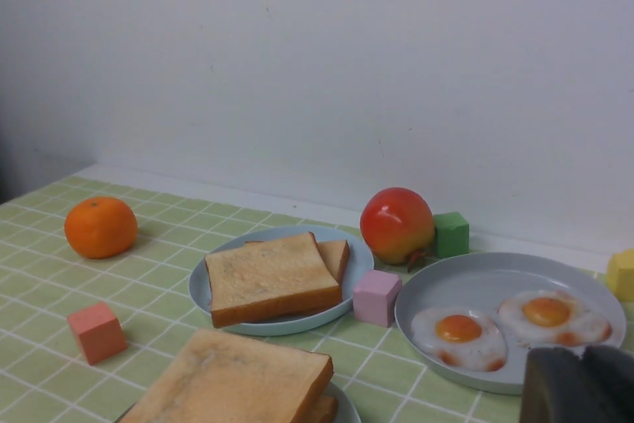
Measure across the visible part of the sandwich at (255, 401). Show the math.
True size ≈ 13.8 cm
Endpoints: (137, 401), (338, 401)
Apparent size = 338 - 137 = 201 px
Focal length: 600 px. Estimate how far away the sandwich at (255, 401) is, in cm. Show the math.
Distance = focal length · true size / apparent size = 600 · 13.8 / 201 = 41.2 cm
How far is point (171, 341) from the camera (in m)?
0.54
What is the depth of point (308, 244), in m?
0.60
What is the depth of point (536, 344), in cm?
49.0
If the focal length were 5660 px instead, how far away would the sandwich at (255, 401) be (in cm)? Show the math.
Distance = focal length · true size / apparent size = 5660 · 13.8 / 201 = 388.6 cm
